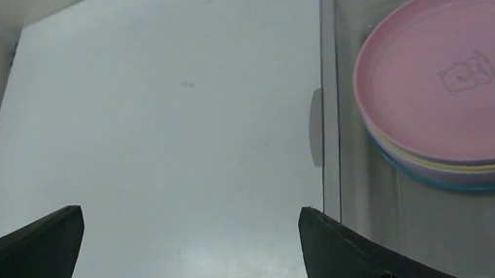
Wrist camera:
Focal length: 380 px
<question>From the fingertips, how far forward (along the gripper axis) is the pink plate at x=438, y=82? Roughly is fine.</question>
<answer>9 in</answer>
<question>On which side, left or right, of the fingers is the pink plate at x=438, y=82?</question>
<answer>right</answer>
